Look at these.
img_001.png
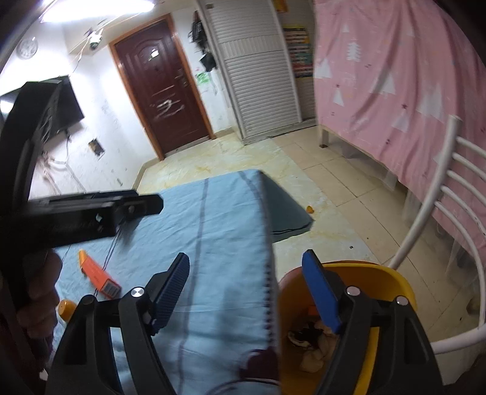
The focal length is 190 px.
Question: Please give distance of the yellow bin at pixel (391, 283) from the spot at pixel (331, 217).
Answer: about 95.6 centimetres

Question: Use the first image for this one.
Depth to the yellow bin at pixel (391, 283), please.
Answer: about 20.5 centimetres

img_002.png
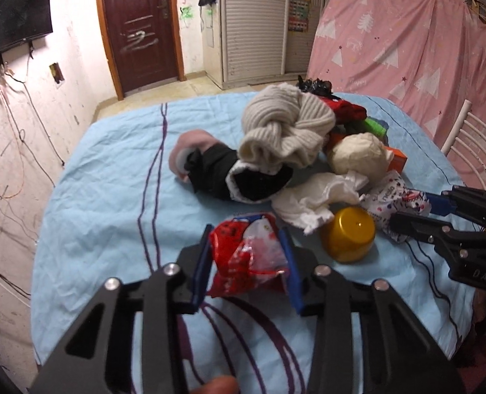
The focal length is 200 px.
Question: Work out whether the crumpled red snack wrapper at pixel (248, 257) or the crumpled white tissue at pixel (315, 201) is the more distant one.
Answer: the crumpled white tissue

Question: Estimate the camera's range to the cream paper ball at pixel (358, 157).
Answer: about 12.9 centimetres

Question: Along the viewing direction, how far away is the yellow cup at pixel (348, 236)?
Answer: about 11.8 centimetres

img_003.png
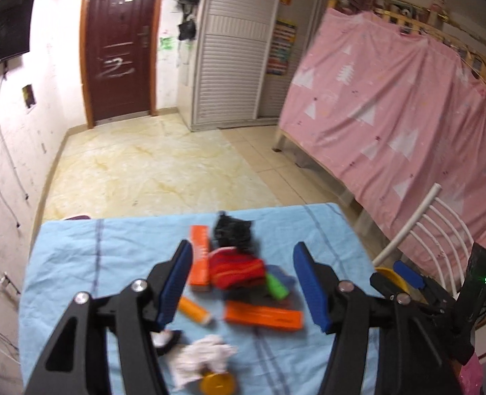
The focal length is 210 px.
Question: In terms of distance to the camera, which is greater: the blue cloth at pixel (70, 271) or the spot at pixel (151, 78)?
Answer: the spot at pixel (151, 78)

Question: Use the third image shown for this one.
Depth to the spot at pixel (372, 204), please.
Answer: about 120.8 centimetres

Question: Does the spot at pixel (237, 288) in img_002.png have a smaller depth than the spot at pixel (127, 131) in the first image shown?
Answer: yes

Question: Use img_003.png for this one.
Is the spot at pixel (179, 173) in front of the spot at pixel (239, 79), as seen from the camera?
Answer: yes

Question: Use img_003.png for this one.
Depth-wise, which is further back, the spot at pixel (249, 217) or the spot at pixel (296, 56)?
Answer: the spot at pixel (296, 56)

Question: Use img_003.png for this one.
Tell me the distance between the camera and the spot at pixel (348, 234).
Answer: about 35.4 centimetres

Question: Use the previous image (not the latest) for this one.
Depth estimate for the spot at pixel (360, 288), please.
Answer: about 7.0 centimetres

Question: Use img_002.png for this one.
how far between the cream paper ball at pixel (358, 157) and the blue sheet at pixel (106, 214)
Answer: about 21.2 centimetres

